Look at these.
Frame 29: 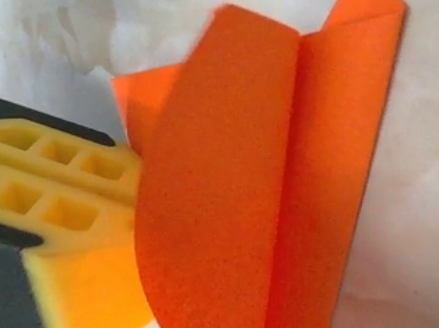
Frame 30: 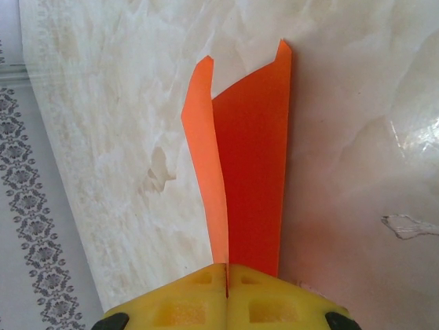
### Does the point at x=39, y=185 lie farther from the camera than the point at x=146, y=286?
Yes

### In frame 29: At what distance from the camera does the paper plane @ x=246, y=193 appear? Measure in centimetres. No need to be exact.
Approximately 9 centimetres

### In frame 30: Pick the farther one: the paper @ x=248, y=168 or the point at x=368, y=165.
The paper @ x=248, y=168

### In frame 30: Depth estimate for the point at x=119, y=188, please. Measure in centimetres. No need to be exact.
Approximately 31 centimetres

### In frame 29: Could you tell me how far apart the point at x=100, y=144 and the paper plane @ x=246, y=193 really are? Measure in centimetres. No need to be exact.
Approximately 6 centimetres

